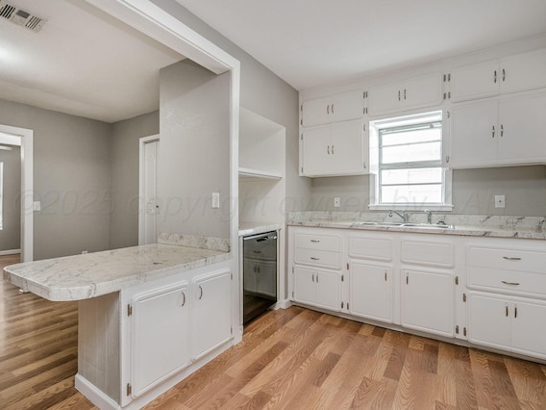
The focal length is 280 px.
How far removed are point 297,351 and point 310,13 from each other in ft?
8.67

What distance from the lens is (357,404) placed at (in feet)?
5.65

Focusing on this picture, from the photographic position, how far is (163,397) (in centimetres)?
172

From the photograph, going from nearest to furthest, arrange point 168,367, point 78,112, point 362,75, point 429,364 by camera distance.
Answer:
point 168,367 < point 429,364 < point 362,75 < point 78,112

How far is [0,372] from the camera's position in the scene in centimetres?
191

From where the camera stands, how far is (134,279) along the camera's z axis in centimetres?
153

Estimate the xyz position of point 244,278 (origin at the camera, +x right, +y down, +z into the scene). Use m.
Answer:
(-0.28, 0.70, 2.68)

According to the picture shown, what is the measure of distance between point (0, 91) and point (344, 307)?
485 cm

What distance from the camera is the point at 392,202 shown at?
3.34m

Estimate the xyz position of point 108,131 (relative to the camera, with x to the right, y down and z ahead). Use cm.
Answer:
(-291, -130, 484)

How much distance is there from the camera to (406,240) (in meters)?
2.64

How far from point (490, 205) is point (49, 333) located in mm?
4330

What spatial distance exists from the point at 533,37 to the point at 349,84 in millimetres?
1537

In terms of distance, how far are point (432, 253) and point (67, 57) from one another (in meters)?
3.82

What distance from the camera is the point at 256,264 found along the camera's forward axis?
113 inches

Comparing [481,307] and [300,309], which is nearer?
[481,307]

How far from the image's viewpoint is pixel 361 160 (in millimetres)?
3201

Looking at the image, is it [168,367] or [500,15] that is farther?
[500,15]

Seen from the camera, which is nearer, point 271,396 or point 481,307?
point 271,396

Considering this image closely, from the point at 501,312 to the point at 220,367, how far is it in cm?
222

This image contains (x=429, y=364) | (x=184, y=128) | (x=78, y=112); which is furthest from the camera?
(x=78, y=112)

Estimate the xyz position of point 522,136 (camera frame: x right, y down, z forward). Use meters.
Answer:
(2.12, -0.59, 2.51)

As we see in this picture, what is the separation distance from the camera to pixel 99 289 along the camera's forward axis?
1362 millimetres
